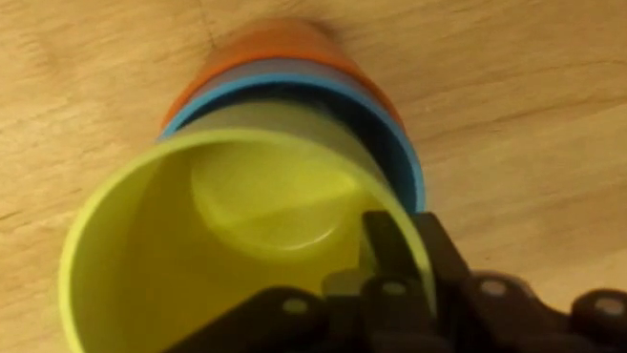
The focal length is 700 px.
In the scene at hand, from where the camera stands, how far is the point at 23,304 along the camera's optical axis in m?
0.321

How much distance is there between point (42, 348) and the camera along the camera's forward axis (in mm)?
333

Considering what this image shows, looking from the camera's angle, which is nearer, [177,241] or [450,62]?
[177,241]

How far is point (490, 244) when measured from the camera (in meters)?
0.341

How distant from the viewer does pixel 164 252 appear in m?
0.187

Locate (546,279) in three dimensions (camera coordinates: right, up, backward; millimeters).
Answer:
(114, -51, -353)

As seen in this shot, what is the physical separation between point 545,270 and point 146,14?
0.224m

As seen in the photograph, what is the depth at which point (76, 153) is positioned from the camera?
0.292 metres

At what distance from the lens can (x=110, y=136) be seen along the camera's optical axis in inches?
11.46

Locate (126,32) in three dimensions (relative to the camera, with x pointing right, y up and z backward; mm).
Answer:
(-74, 57, -274)

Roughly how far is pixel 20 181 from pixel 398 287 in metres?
0.219

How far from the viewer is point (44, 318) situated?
1.068 feet

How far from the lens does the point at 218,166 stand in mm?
211

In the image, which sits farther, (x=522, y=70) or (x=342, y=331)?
(x=522, y=70)

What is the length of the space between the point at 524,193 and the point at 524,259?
3.7 centimetres

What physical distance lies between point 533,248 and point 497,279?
8.78 inches

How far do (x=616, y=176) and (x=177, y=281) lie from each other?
231 mm

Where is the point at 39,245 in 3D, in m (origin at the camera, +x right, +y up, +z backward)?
(-0.124, -0.031, -0.309)

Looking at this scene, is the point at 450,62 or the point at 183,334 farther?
the point at 450,62

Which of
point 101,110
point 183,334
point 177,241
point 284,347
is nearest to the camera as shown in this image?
point 284,347

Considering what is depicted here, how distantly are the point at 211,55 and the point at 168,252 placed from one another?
4.25 inches

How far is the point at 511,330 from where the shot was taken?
0.113m

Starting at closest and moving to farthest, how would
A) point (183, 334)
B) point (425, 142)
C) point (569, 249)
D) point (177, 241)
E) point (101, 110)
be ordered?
point (183, 334)
point (177, 241)
point (101, 110)
point (425, 142)
point (569, 249)
